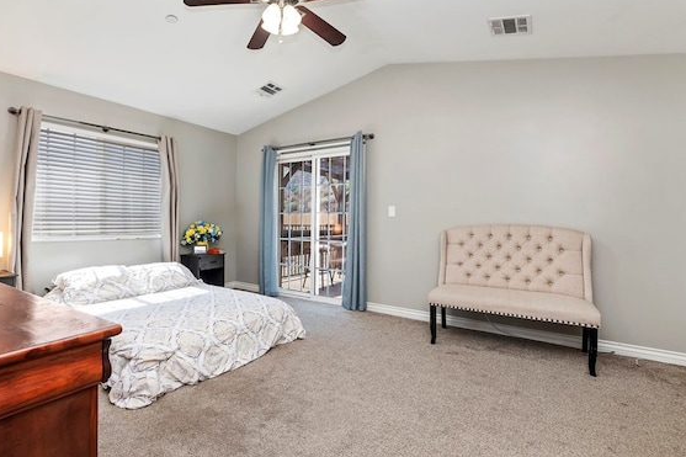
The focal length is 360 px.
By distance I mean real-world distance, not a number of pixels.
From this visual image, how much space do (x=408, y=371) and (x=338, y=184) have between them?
8.72 feet

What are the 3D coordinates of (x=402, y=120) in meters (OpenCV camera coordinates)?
(0.67, -1.26, 4.21)

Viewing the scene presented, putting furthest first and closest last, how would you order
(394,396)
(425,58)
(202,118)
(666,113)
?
(202,118)
(425,58)
(666,113)
(394,396)

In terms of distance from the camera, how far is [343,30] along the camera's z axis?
340 centimetres

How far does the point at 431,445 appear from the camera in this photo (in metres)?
1.87

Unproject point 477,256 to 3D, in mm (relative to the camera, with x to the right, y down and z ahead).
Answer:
(1324, 281, 3659)

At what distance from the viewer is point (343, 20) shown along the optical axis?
3.22 m

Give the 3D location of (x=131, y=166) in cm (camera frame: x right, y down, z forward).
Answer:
(-256, -74, 419)

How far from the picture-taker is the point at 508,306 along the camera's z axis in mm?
2999

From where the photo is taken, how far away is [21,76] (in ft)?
10.7

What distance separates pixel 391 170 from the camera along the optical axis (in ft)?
14.0

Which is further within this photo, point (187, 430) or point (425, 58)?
point (425, 58)

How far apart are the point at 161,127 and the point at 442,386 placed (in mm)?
4323

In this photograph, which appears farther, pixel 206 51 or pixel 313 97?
pixel 313 97

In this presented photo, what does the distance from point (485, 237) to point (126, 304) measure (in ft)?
11.1

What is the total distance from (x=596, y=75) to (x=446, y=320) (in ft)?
8.75

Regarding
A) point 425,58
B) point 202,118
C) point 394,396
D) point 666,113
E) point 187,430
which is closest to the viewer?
point 187,430

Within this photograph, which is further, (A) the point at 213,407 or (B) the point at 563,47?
(B) the point at 563,47

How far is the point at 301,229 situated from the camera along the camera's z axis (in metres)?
5.06

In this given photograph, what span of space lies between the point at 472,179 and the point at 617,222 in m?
1.26

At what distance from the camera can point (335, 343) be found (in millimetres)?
3308

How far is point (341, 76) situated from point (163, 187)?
2.62 metres

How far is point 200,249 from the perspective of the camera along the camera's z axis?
4.69 m
